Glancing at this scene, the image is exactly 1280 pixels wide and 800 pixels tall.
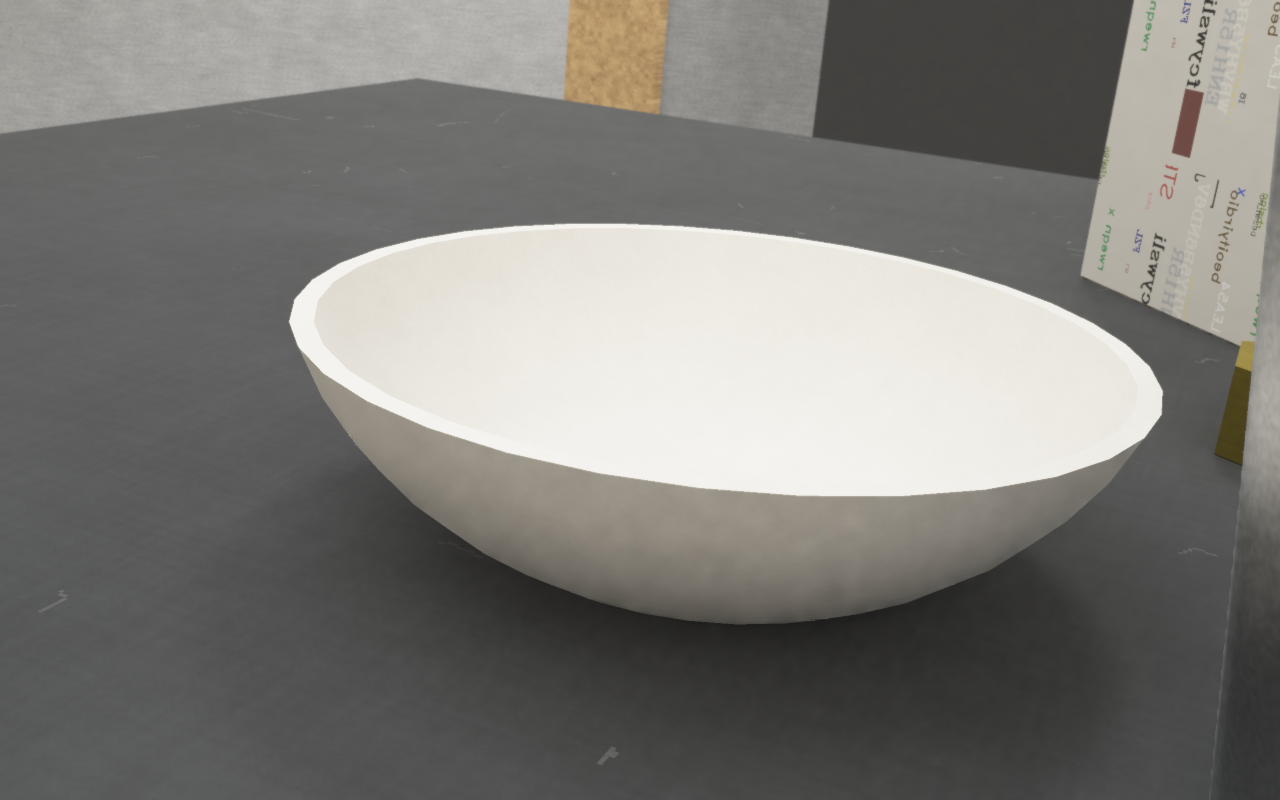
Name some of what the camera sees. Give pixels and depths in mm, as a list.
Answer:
- bowl [722,403]: 231 mm

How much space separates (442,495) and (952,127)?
53.78 inches

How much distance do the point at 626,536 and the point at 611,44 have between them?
8.167ft

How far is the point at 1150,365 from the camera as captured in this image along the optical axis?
0.30 m

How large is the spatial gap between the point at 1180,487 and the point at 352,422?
0.14m

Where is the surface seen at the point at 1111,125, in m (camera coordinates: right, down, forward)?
(0.121, -0.070, 0.352)

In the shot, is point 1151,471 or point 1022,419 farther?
point 1151,471

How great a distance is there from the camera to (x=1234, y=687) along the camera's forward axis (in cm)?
12.1

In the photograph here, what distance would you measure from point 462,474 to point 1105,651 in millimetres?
87

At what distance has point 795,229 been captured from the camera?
0.40 meters

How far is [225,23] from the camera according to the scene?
8.416 ft

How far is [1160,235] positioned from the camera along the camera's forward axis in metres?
0.34

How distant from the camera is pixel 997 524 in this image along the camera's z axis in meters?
0.15

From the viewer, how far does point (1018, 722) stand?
0.520 ft

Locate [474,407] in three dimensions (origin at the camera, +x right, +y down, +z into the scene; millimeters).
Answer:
(-26, 1, 212)

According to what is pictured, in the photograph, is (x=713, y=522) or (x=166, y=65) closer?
(x=713, y=522)

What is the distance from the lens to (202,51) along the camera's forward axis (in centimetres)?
258.3

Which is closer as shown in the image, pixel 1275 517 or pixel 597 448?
pixel 1275 517
